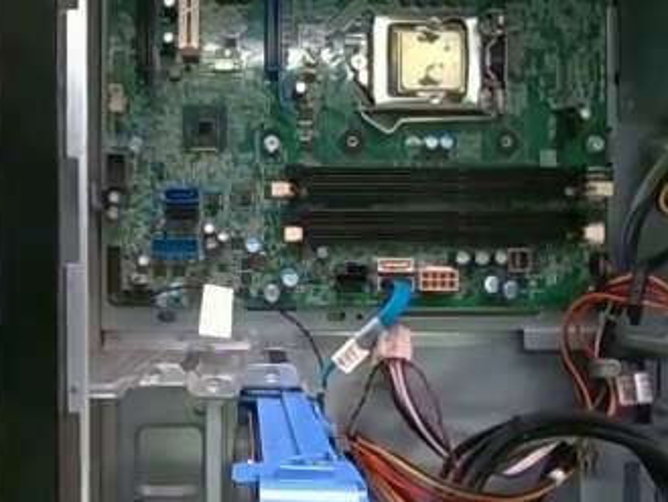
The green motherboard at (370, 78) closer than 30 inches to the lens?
Yes
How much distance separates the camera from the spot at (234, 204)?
15 inches
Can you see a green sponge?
No
